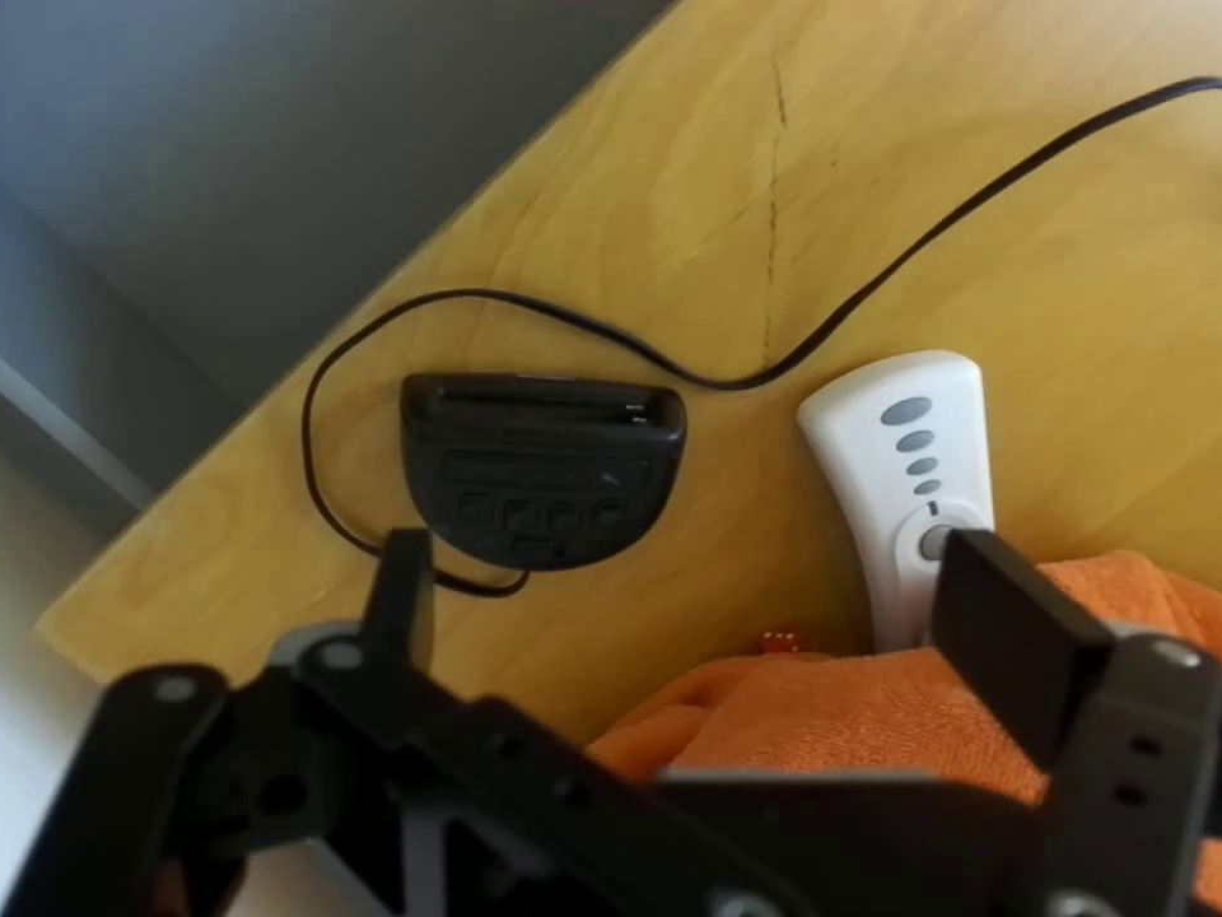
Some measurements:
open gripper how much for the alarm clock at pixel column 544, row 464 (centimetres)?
The alarm clock at pixel column 544, row 464: about 9.2 centimetres.
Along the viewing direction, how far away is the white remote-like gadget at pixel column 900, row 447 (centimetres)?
It's roughly 32.4 centimetres from the lens.
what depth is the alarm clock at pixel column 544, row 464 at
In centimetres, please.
31.1 centimetres or so.
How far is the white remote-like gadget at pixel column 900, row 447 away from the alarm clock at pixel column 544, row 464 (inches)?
Somewhere around 4.9 inches.
